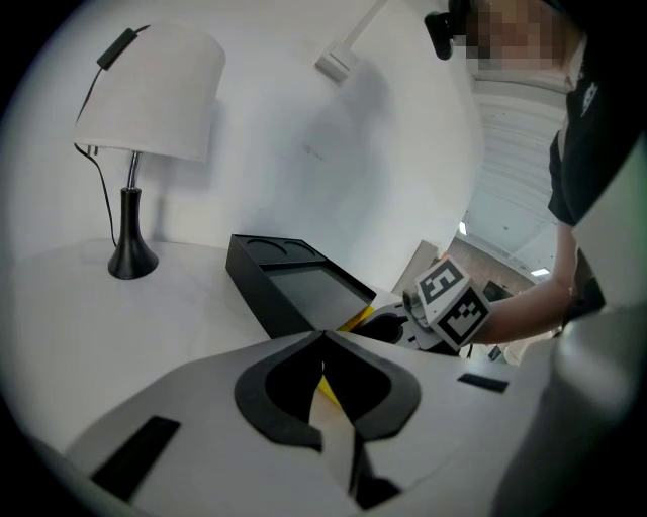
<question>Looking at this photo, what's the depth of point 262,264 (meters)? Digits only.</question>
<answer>0.238</answer>
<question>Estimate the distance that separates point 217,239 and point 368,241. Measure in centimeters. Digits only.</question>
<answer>57.2</answer>
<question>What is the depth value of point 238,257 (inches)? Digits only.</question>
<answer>10.2</answer>
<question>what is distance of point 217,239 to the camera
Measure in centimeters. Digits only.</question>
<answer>35.0</answer>
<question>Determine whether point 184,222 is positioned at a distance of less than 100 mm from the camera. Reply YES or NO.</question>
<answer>NO</answer>
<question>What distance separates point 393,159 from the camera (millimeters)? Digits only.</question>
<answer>502</answer>
